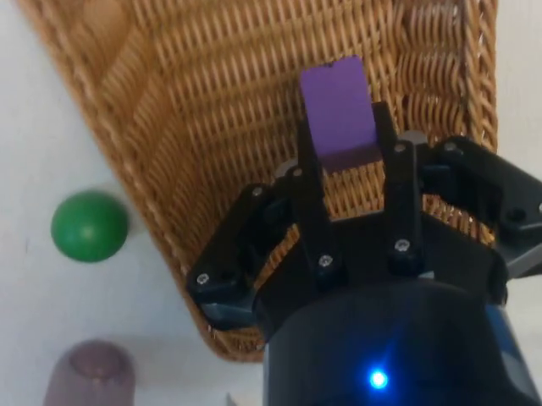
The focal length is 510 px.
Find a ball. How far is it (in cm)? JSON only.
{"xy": [89, 227], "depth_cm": 30.6}
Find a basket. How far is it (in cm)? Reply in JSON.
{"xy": [212, 109], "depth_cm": 29.6}
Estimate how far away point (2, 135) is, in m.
0.306
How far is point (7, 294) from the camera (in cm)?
37.7
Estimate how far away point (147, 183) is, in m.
0.262
